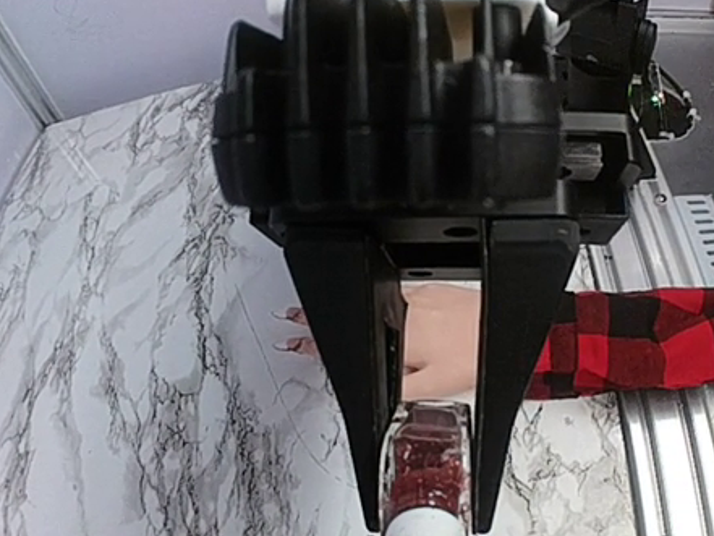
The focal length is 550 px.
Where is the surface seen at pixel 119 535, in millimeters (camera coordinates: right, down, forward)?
(-187, 199, 358)

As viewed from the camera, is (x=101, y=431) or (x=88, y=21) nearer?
(x=101, y=431)

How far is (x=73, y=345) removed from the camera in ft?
1.555

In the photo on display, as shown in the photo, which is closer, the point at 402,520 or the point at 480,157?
the point at 480,157

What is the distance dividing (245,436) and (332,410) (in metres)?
0.069

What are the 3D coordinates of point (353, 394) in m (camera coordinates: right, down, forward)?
(-0.001, 0.029, 0.124)

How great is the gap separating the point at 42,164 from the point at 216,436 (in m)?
0.520

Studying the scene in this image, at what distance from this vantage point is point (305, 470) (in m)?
0.359

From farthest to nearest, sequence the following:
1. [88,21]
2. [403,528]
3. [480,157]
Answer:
[88,21]
[403,528]
[480,157]

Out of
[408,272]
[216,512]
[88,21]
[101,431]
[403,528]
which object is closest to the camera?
[403,528]

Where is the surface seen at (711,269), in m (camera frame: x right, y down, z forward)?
(0.282, -0.001, 0.372)

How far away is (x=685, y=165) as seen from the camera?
436mm

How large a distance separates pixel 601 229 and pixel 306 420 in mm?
289

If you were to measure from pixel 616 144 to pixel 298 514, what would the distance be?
0.314 metres

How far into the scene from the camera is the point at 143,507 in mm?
368

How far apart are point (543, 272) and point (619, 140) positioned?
38 mm

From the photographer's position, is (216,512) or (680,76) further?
(680,76)

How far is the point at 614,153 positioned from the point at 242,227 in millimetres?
421

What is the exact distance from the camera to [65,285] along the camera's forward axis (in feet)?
1.717

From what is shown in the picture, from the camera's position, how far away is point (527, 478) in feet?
1.049

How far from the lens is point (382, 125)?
0.051 m

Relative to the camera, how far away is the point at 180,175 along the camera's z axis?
1.882 feet

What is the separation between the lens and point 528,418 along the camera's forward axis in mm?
343
